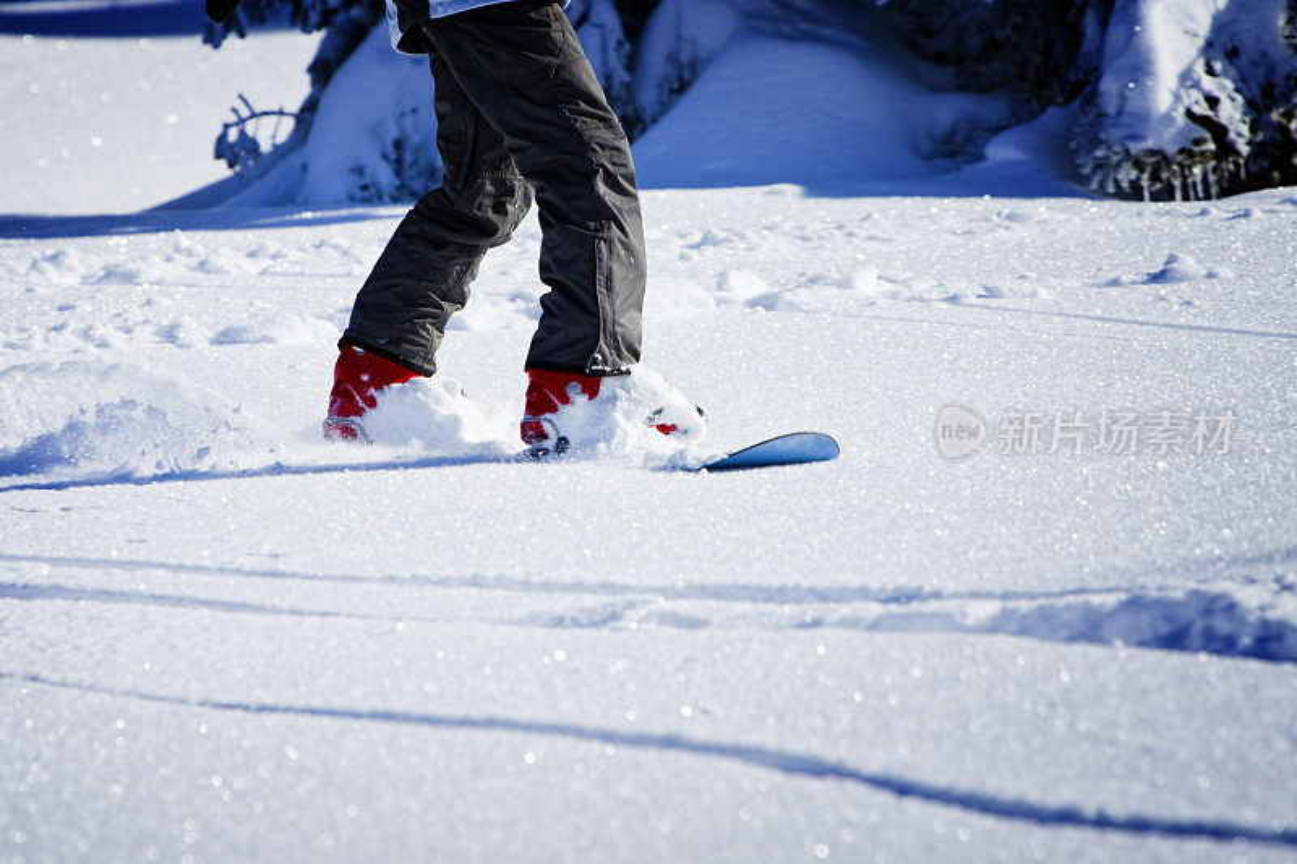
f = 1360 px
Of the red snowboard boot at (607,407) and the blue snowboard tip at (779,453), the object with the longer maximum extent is the red snowboard boot.
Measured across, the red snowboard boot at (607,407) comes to 0.12 m.
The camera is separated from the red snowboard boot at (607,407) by 2.70 m.
